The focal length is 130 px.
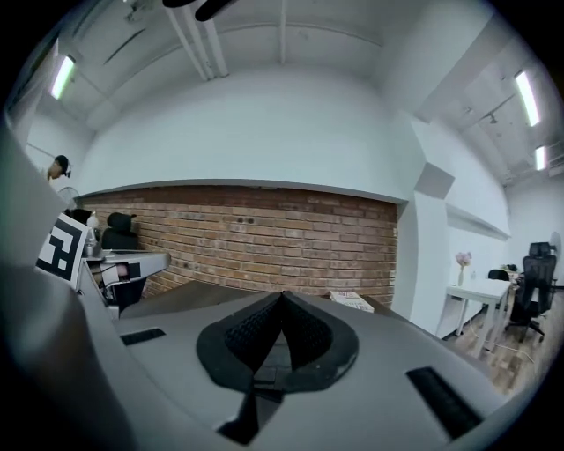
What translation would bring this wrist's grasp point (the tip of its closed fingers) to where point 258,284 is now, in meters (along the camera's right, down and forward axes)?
(-0.141, 0.305, 0.676)

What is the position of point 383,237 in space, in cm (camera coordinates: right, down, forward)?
(70.7, 7.7, 80.0)

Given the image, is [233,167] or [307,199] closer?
[233,167]

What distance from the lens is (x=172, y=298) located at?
47.0cm

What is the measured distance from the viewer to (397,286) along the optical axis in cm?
70.9

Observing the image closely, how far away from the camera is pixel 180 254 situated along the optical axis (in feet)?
2.682

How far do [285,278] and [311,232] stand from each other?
0.324 metres

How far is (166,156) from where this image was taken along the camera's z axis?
778mm

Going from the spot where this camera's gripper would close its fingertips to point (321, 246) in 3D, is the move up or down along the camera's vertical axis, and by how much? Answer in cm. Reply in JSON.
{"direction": "down", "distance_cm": 7.0}

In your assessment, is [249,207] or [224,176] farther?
[249,207]

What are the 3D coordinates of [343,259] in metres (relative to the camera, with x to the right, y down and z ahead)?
(0.385, 0.209, 0.790)

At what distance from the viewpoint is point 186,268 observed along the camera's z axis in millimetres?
803

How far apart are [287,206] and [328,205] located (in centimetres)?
26.5

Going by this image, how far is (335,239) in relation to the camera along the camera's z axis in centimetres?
80.8

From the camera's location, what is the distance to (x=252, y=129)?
78.0 cm

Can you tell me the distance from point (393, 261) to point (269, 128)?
1.269 meters

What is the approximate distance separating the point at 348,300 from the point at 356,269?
0.241 metres

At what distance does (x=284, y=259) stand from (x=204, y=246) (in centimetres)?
53.8

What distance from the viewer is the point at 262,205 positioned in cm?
84.7

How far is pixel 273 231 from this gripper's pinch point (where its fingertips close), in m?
0.720

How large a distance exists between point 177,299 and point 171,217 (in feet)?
2.185

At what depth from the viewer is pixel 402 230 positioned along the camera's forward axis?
0.745 metres

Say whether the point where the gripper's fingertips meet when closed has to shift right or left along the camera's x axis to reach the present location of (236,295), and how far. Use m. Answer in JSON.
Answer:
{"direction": "left", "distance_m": 0.250}

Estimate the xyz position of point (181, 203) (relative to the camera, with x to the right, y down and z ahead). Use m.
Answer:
(-0.772, -0.179, 0.865)
